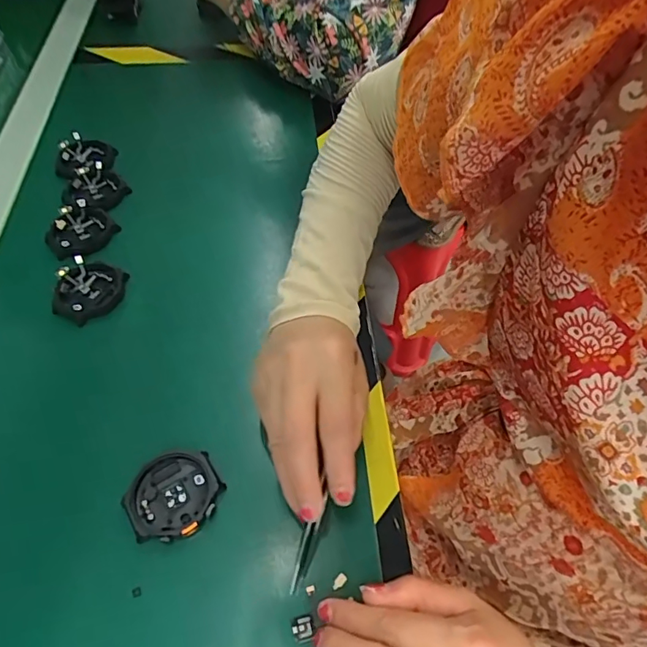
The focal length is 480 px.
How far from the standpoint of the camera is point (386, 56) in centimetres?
50.1

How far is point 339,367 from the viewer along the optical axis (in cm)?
26.2

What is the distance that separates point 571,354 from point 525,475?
0.18m

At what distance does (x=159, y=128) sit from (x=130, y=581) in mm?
520

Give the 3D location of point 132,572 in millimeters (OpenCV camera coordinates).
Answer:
(-105, 136, 265)

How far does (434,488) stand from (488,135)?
32.6 cm

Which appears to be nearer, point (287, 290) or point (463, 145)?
point (463, 145)

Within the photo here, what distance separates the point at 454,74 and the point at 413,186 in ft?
0.22

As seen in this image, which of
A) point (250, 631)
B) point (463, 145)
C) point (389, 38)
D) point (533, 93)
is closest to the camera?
point (533, 93)

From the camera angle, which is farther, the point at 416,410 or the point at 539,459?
the point at 416,410

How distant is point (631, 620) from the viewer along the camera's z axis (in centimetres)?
32.6

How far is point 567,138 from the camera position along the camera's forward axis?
0.21 meters

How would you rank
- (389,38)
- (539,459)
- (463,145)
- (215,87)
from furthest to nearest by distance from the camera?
(215,87) > (389,38) > (539,459) > (463,145)

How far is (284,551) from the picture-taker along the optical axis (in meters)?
0.27

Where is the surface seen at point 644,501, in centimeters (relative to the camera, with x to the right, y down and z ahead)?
(15.0, 8.3, 22.6)

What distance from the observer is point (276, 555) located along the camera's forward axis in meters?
0.27

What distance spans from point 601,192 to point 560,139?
31 mm

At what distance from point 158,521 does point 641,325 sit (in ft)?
0.89

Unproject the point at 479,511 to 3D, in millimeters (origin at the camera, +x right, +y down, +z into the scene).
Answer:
(125, 151, 388)

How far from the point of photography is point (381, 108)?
1.154 feet

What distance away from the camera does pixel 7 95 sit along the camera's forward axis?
569 millimetres

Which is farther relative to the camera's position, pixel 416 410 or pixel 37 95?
pixel 37 95

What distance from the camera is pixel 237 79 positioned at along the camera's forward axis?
549 mm
